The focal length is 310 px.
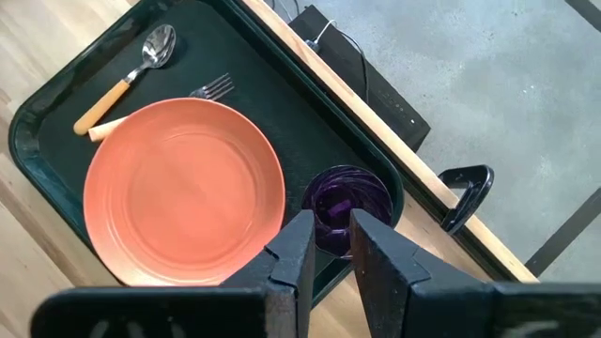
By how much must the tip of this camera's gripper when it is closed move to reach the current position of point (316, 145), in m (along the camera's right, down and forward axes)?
(0.004, -0.050, 0.304)

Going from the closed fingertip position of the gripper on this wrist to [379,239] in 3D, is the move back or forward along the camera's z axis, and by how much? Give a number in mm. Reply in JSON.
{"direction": "back", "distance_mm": 30}

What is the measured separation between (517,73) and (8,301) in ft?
5.570

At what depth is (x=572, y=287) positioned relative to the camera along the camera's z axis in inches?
1.42

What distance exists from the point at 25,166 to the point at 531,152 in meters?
1.588

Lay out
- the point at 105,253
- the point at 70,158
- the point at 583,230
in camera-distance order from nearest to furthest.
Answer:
1. the point at 105,253
2. the point at 70,158
3. the point at 583,230

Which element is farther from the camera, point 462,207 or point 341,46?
point 341,46

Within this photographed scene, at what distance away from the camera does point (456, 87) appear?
1299mm

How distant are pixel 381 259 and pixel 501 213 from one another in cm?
142.6

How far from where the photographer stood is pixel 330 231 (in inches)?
12.08

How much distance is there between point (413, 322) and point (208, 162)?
1.246 feet

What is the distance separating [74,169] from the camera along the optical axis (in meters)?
0.409

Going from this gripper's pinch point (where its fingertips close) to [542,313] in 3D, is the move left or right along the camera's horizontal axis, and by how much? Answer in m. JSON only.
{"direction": "right", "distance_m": 0.016}

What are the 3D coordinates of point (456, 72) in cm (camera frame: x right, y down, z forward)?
(64.9, -41.7, 130.5)

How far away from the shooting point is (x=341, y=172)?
307mm

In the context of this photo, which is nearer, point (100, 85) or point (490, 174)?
point (490, 174)

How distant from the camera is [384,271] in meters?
0.072

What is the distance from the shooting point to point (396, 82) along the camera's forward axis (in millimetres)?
1302

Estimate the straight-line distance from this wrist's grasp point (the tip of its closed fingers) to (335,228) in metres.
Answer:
0.203

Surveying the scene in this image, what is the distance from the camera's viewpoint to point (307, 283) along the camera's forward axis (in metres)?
0.076

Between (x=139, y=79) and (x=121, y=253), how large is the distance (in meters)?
0.235

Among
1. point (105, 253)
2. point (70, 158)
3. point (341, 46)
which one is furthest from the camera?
point (341, 46)

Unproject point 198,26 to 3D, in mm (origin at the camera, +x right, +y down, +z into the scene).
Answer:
(-151, -200, 424)

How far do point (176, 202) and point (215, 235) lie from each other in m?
0.069

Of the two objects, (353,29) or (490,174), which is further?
(353,29)

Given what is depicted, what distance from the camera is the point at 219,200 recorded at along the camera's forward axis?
0.401 meters

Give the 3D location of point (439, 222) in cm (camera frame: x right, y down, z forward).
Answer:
(17.6, 7.0, 40.2)
